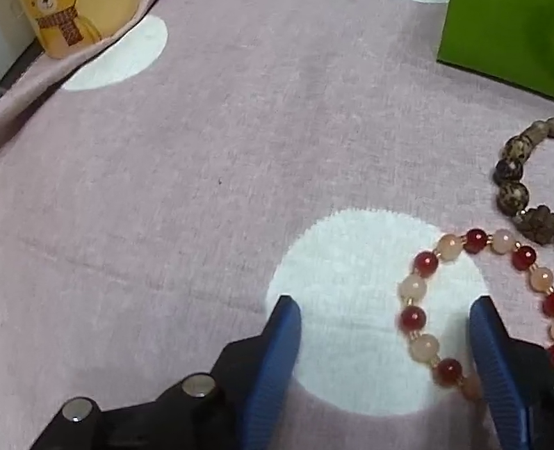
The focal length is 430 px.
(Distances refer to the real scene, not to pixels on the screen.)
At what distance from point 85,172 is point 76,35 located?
0.094 m

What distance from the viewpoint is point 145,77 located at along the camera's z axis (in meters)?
0.195

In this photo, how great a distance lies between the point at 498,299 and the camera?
12.3 centimetres

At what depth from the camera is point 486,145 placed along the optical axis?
152 millimetres

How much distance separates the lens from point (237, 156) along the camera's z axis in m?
0.164

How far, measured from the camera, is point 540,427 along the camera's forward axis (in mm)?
63

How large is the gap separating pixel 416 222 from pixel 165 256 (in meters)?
0.088

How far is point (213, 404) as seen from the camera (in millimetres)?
81

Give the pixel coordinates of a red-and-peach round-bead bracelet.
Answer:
(411, 309)

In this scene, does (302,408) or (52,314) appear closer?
(302,408)

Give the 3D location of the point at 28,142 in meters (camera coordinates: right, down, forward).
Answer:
(-0.127, -0.037, 0.186)

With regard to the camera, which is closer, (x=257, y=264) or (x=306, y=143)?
(x=257, y=264)

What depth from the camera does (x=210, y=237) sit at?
14.8 cm

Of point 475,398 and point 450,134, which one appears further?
point 450,134

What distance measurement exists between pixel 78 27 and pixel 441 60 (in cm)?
19.4

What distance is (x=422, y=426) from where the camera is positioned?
10.9 cm

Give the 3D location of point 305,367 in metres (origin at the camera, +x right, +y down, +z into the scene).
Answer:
(0.007, 0.043, 0.123)
